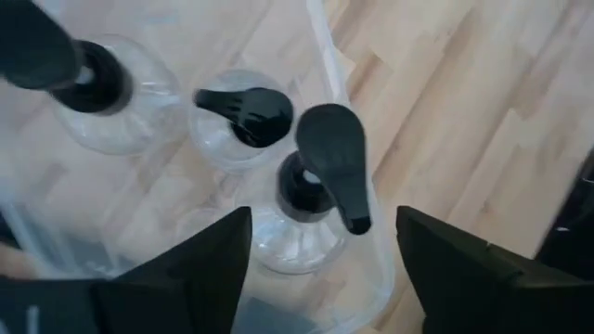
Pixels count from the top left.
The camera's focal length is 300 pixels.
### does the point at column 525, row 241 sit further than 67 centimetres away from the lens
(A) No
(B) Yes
(A) No

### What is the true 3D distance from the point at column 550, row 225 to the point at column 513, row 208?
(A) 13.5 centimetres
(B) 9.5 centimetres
(B) 9.5 centimetres

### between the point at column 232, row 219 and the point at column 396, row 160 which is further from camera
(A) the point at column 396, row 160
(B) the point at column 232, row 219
(A) the point at column 396, row 160

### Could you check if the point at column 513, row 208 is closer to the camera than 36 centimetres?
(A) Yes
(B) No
(B) No

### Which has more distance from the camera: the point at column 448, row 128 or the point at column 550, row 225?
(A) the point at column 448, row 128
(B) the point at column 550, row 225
(B) the point at column 550, row 225

